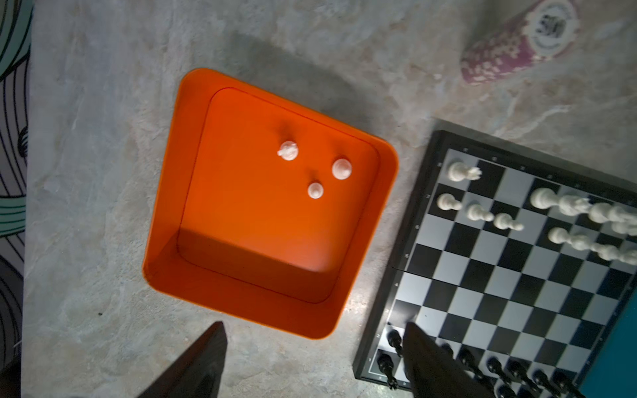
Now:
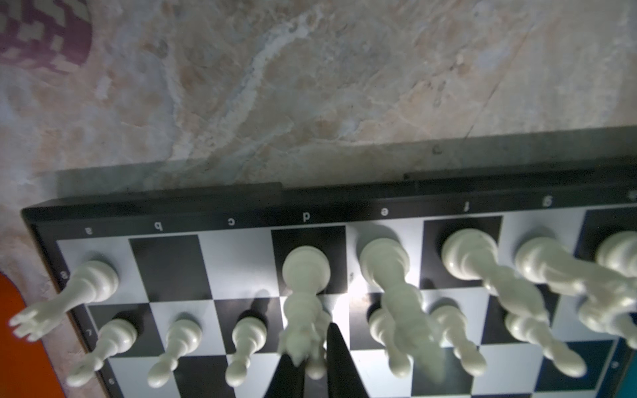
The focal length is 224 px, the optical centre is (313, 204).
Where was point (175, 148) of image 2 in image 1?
[496, 131]
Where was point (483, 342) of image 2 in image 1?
[587, 259]
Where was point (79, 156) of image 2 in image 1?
[455, 117]
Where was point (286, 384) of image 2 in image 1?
on the gripper
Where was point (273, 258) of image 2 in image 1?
[528, 189]
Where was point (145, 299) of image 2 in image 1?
[465, 189]
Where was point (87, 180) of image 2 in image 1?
[451, 128]
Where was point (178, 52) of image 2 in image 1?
[519, 98]
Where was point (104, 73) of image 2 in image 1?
[488, 92]
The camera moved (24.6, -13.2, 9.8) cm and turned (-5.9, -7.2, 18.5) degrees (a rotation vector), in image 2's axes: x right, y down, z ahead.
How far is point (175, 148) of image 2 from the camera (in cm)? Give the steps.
Same point in image 1: (496, 131)
Lens distortion: small
Without the rotation = (496, 131) rotated by (5.9, 7.2, -18.5) degrees = (517, 24)
Parallax in x = 517 − 175 = 342 px
Pixels from centre = 517 − 313 = 204 px
Depth = (focal length × move right − pixels from centre × move ahead) / parallax = (224 × 24.6 − 204 × 9.8) / 342 = (5510.4 − 1999.2) / 342 = 3511.2 / 342 = 10.3 cm
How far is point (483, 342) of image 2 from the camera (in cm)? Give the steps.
Same point in image 1: (587, 259)
Lens distortion: small, but non-square pixels can throw off triangulation
Depth ≈ 10.8 cm
